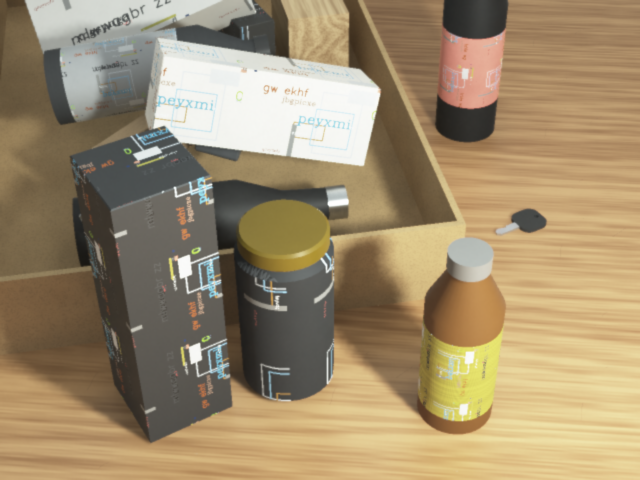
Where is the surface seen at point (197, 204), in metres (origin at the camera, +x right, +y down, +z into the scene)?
(-0.076, -0.022, 0.658)

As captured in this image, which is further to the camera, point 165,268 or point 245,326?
point 245,326

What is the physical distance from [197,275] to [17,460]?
0.198 meters

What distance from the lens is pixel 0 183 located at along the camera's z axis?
100.1cm

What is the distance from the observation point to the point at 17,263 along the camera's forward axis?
0.911m

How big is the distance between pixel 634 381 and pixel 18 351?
478 millimetres

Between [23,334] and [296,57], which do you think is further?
[296,57]

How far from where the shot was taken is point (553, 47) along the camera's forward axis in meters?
1.196

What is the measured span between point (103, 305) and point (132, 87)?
0.921 feet

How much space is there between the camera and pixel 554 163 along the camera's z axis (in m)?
1.023

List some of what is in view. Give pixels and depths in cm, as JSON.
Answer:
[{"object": "bottle", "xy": [461, 341], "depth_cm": 70.5}, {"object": "block", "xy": [312, 30], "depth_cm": 108.4}]

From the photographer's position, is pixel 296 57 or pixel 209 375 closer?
pixel 209 375

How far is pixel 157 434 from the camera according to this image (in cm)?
75.9

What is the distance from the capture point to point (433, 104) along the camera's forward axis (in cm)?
110.6

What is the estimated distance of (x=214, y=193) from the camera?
887 millimetres

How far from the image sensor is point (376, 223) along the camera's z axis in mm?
949

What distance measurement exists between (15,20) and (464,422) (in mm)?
784

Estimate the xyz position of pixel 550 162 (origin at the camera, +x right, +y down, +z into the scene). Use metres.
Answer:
(0.223, -0.075, 1.024)
